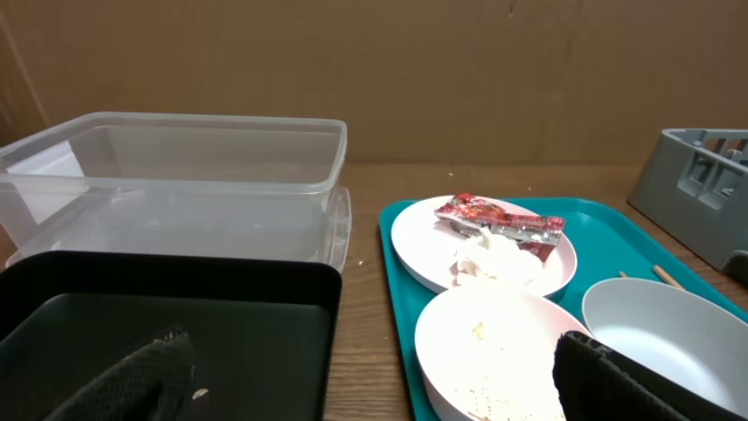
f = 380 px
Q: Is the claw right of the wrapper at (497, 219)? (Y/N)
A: N.
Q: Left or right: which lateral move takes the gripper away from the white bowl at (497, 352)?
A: Left.
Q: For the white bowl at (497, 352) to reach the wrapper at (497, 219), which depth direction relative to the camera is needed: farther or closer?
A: Farther.
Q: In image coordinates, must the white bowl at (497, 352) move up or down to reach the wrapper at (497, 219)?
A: Up.
